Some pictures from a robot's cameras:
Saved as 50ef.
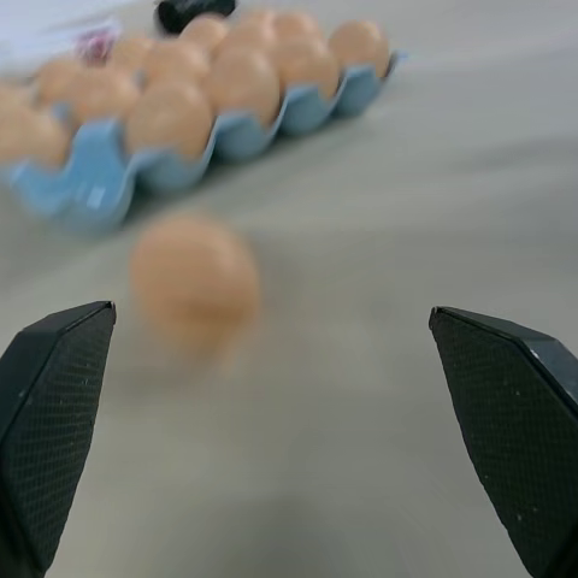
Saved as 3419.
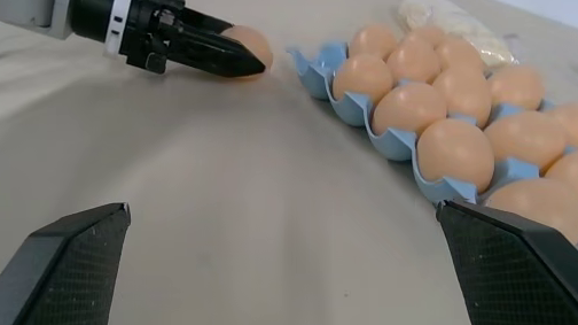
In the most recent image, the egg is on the right.
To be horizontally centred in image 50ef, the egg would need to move right.
